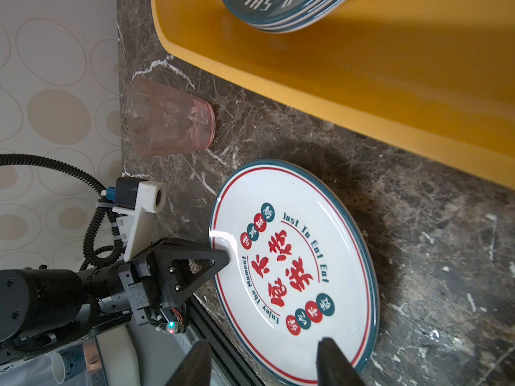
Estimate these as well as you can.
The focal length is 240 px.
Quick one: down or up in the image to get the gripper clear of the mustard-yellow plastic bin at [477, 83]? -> down
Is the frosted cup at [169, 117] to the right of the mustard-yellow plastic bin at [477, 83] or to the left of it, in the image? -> left
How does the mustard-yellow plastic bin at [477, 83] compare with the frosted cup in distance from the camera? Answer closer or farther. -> closer
